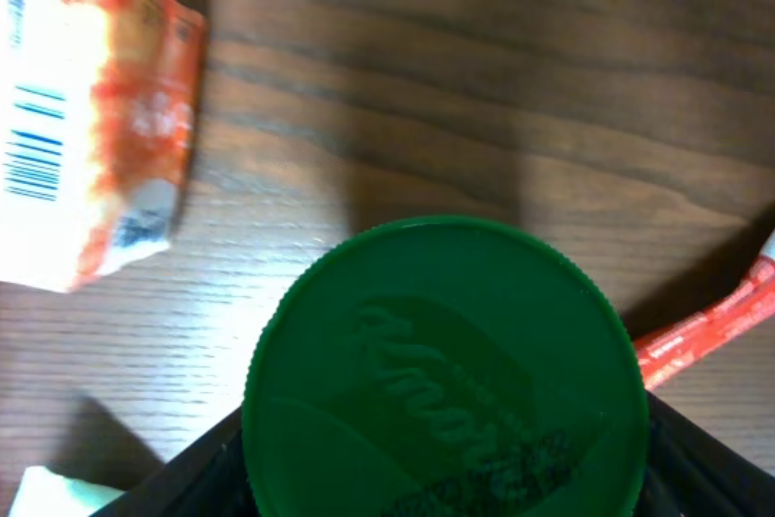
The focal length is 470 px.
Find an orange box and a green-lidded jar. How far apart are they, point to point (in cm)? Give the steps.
Orange box: at (89, 137), depth ~ 9.9 cm
Green-lidded jar: at (447, 365), depth ~ 7.0 cm
Offset in the image plane ~ 8.7 cm
Depth offset = 9.9 - 7.0 = 2.9 cm
Total distance = sqrt(offset in the image plane**2 + depth offset**2) = sqrt(8.7**2 + 2.9**2) = 9.2 cm
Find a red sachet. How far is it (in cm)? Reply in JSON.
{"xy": [734, 310], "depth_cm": 16.4}
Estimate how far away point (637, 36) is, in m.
0.159
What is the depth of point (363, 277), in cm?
7.3
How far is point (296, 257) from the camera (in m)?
0.160
